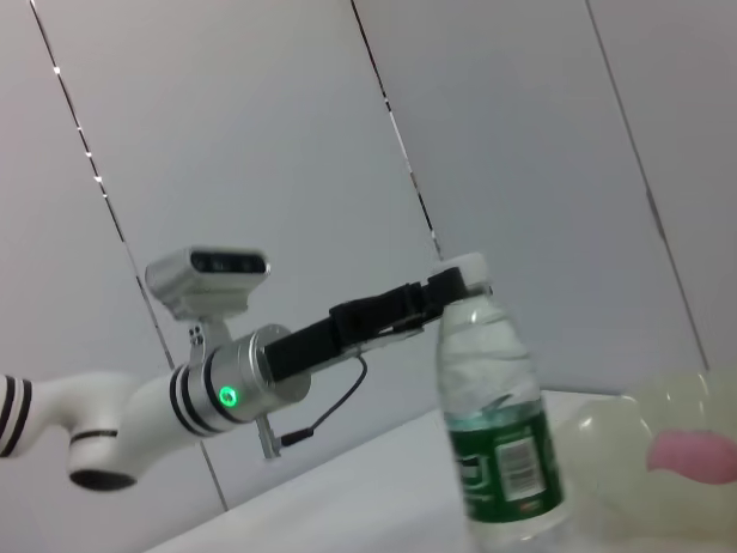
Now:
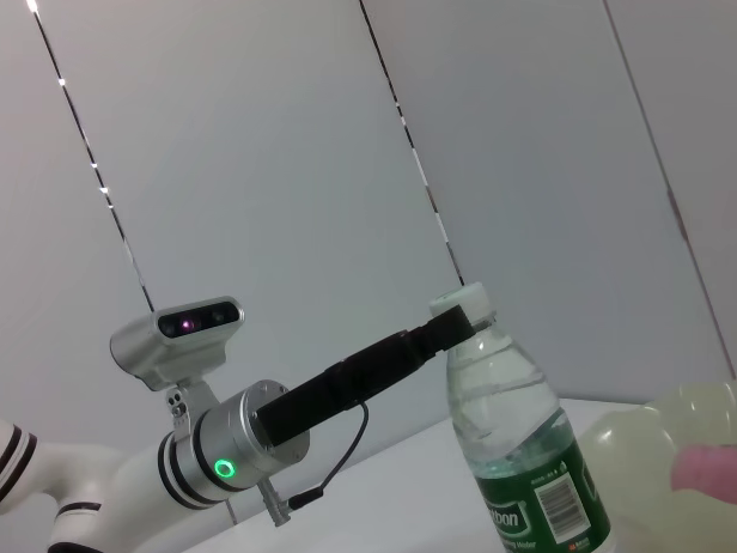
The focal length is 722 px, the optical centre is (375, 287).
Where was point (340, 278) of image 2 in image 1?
[328, 269]
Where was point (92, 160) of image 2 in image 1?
[87, 150]
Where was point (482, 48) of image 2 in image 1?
[471, 48]
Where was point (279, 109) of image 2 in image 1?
[271, 103]
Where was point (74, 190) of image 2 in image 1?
[68, 179]
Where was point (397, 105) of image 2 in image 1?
[386, 101]
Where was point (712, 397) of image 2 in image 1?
[686, 387]
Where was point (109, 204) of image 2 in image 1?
[103, 192]
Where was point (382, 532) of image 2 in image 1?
[369, 514]
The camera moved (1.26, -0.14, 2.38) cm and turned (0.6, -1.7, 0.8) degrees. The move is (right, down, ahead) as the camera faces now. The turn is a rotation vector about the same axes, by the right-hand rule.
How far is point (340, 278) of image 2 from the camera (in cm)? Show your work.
In image 1: (328, 269)
Lens distortion: small
Without the rotation = (328, 269) rotated by (-0.6, 1.7, -0.8) degrees = (349, 277)
Disparity in x = 349 − 340 = 9 px, too small to triangulate
Depth by eye ≈ 96.7 cm
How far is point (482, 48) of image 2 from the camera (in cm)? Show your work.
In image 1: (471, 48)
Lens distortion: small
Without the rotation = (471, 48) rotated by (-0.6, 1.7, -0.8) degrees = (489, 54)
Disparity in x = 489 − 482 = 7 px, too small to triangulate
Depth by eye ≈ 80.0 cm
